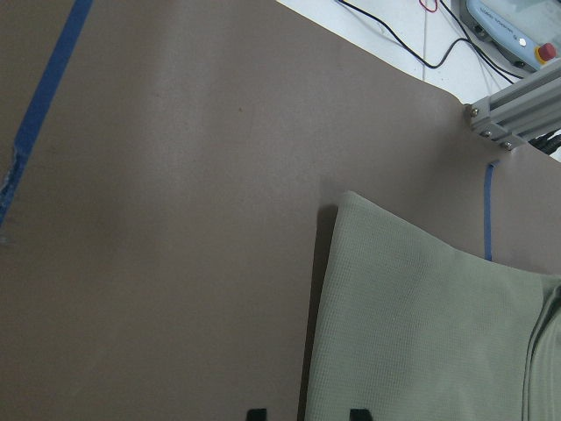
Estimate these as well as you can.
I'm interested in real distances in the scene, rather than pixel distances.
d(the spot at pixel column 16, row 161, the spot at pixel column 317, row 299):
211 mm
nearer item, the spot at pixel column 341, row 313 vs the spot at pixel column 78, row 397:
The spot at pixel column 78, row 397
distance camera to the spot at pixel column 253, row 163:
302 mm
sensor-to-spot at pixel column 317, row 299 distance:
300 mm
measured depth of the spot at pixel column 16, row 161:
229 mm
